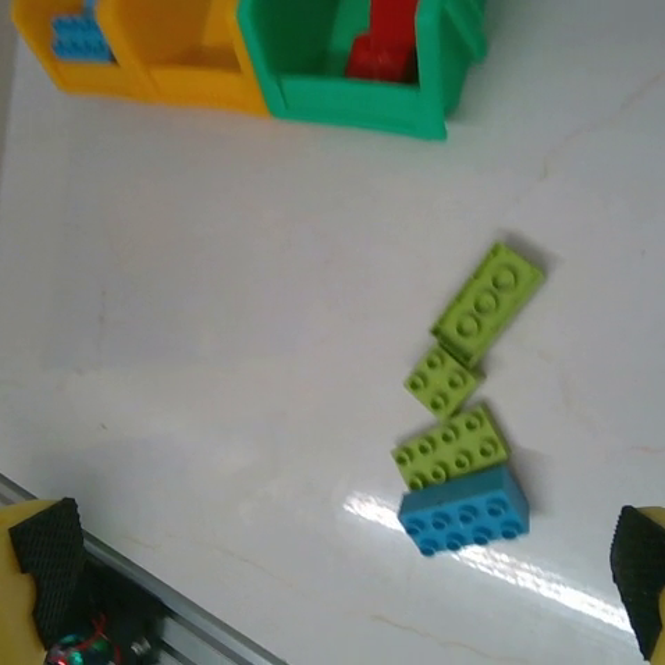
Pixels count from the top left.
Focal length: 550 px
| the blue lego at (476,508) tip-to-tip length | 0.065 meters. |
| the small lime brick at (468,444) real width | 0.030 meters. |
| width (the blue lego at (476,508)) | 0.033 meters. |
